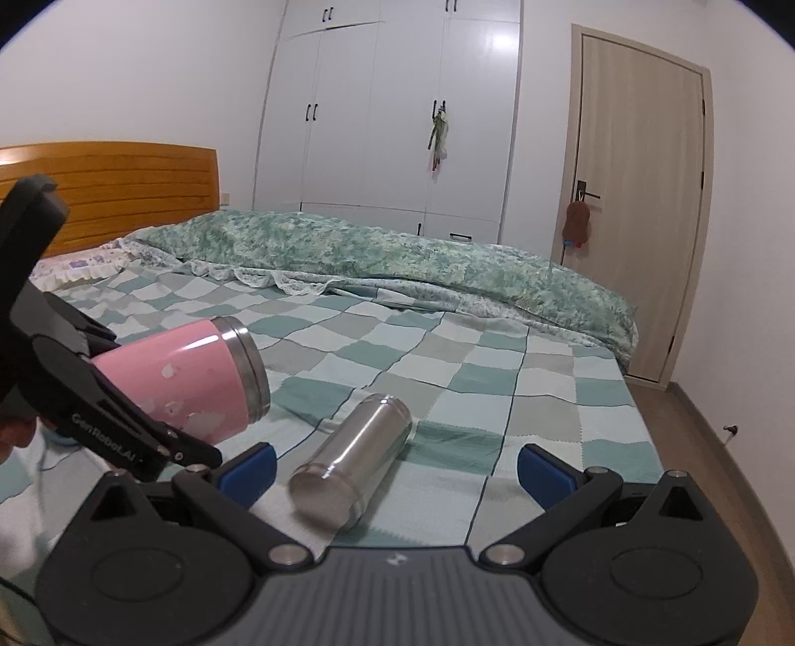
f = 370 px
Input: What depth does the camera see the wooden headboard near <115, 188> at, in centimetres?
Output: 125.7 centimetres or so.
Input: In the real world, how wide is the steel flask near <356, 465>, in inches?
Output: Somewhere near 2.4 inches.
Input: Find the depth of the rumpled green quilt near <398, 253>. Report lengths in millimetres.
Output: Its depth is about 991 millimetres.
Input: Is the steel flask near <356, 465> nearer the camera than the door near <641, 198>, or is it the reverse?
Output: the steel flask
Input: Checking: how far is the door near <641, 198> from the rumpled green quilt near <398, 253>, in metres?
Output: I'd say 1.602 metres.
